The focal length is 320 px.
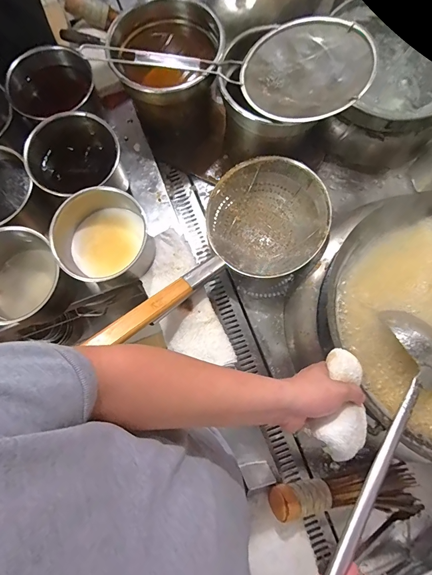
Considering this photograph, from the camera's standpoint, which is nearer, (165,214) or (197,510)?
(197,510)

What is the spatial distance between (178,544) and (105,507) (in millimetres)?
90

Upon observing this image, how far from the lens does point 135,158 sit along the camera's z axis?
738mm

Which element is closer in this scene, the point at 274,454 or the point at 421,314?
the point at 421,314

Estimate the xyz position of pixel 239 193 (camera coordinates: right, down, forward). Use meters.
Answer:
(0.052, -0.210, 0.707)

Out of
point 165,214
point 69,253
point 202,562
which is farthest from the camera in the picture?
point 165,214

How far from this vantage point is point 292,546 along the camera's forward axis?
54.7 cm

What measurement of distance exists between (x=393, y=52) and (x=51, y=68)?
0.733 m

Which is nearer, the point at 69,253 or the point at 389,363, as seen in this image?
the point at 389,363

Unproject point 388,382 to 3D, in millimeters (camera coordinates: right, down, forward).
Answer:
(276, 152, 506)

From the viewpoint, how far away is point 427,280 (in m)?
0.547

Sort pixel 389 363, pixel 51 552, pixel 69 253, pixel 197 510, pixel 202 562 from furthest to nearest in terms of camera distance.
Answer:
1. pixel 69 253
2. pixel 389 363
3. pixel 197 510
4. pixel 202 562
5. pixel 51 552

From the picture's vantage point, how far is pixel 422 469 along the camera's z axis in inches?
25.05

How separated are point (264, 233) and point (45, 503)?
24.80 inches

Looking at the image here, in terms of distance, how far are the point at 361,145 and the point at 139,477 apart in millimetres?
848

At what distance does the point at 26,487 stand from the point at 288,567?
0.562m

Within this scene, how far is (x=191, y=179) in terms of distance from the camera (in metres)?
0.787

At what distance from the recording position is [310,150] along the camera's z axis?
2.511ft

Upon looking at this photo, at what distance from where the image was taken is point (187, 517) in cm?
30.0

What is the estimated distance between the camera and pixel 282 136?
2.157 ft

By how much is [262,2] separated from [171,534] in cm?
107.5

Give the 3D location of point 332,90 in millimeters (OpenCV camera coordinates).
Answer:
(216, -365, 585)

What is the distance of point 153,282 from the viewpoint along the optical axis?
0.643 meters
